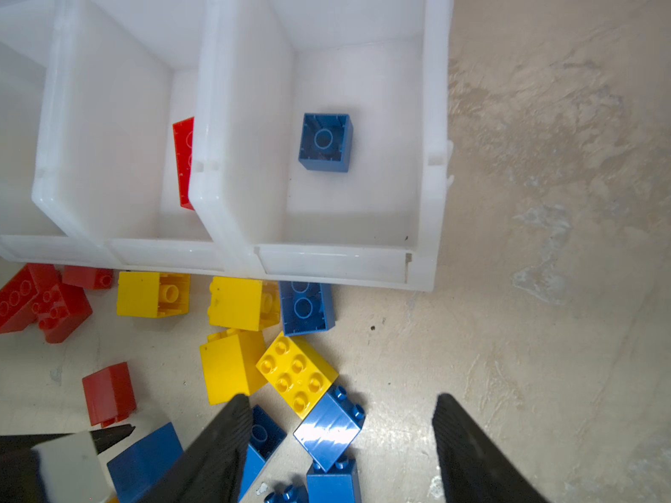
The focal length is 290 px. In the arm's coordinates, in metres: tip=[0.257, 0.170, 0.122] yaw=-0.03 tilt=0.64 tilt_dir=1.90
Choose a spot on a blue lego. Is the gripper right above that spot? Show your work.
Blue lego: at (326, 144)
Where the gripper would land: (383, 351)
Offset right in the picture ≈ -0.036 m
Offset up in the picture ≈ 0.134 m
Picture right, in the arm's axes = (cos(yaw), sin(yaw)) = (cos(-0.03), sin(-0.03)) = (1.000, -0.030)
Picture up, in the arm's axes = (-sin(yaw), cos(yaw)) = (0.030, 1.000)
Move = offset right × picture right + offset up × picture up = -0.036 × (1.000, -0.030) + 0.134 × (0.030, 1.000) = (-0.032, 0.135) m
New position = tip + move = (0.257, 0.170) + (-0.032, 0.135) = (0.225, 0.305) m
Length of the move = √((-0.032)² + 0.135²) = 0.139 m
Lined up (within 0.02 m)? 0.139 ≥ 0.02, so no
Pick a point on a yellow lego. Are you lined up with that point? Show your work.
Yellow lego: at (292, 365)
Where the gripper would land: (383, 351)
Offset right in the picture ≈ -0.060 m
Offset up in the picture ≈ -0.008 m
Picture right, in the arm's axes = (cos(yaw), sin(yaw)) = (cos(-0.03), sin(-0.03)) = (1.000, -0.030)
Picture up, in the arm's axes = (-sin(yaw), cos(yaw)) = (0.030, 1.000)
Move = offset right × picture right + offset up × picture up = -0.060 × (1.000, -0.030) + (-0.008) × (0.030, 1.000) = (-0.060, -0.006) m
New position = tip + move = (0.257, 0.170) + (-0.060, -0.006) = (0.197, 0.164) m
Length of the move = √((-0.060)² + (-0.006)²) = 0.060 m
Lined up (within 0.02 m)? 0.060 ≥ 0.02, so no
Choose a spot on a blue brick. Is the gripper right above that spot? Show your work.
Blue brick: at (309, 317)
Where the gripper would land: (383, 351)
Offset right in the picture ≈ -0.050 m
Offset up in the picture ≈ 0.022 m
Picture right, in the arm's axes = (cos(yaw), sin(yaw)) = (cos(-0.03), sin(-0.03)) = (1.000, -0.030)
Picture up, in the arm's axes = (-sin(yaw), cos(yaw)) = (0.030, 1.000)
Move = offset right × picture right + offset up × picture up = -0.050 × (1.000, -0.030) + 0.022 × (0.030, 1.000) = (-0.049, 0.024) m
New position = tip + move = (0.257, 0.170) + (-0.049, 0.024) = (0.208, 0.194) m
Length of the move = √((-0.049)² + 0.024²) = 0.055 m
Lined up (within 0.02 m)? 0.055 ≥ 0.02, so no
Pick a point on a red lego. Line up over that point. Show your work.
Red lego: at (108, 386)
Where the gripper would land: (383, 351)
Offset right in the picture ≈ -0.229 m
Offset up in the picture ≈ -0.037 m
Picture right, in the arm's axes = (cos(yaw), sin(yaw)) = (cos(-0.03), sin(-0.03)) = (1.000, -0.030)
Picture up, in the arm's axes = (-sin(yaw), cos(yaw)) = (0.030, 1.000)
Move = offset right × picture right + offset up × picture up = -0.229 × (1.000, -0.030) + (-0.037) × (0.030, 1.000) = (-0.230, -0.030) m
New position = tip + move = (0.257, 0.170) + (-0.230, -0.030) = (0.027, 0.140) m
Length of the move = √((-0.230)² + (-0.030)²) = 0.232 m
Already lined up (within 0.02 m)? 0.232 ≥ 0.02, so no
